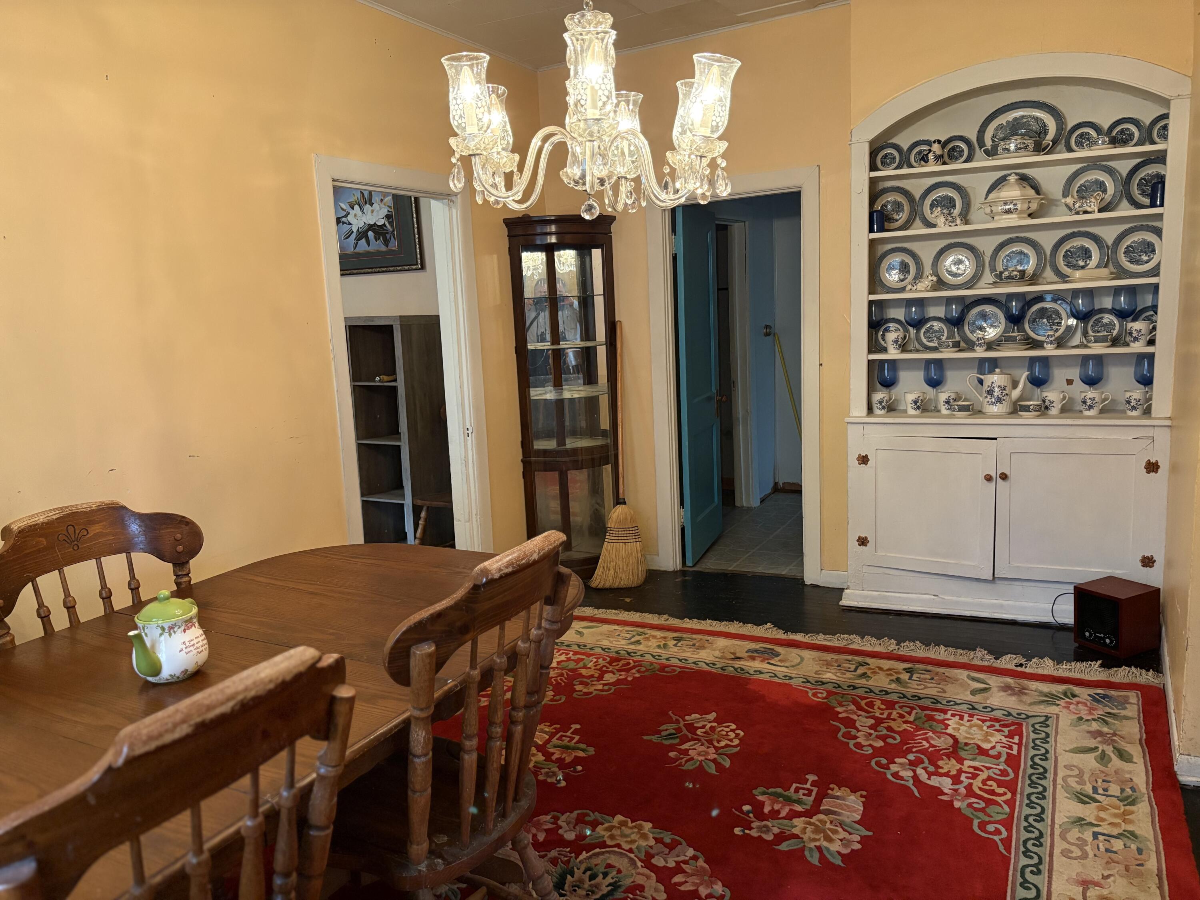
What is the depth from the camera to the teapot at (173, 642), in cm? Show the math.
Edge pixels: (165, 590), (165, 683)
Physical span across the view ≈ 19.1 cm
Span in pixels = 683 - 590 = 93 px
Focal length ≈ 900 px
Distance from the camera = focal length × physical span / span in pixels = 900 × 19.1 / 93 = 184.8 cm
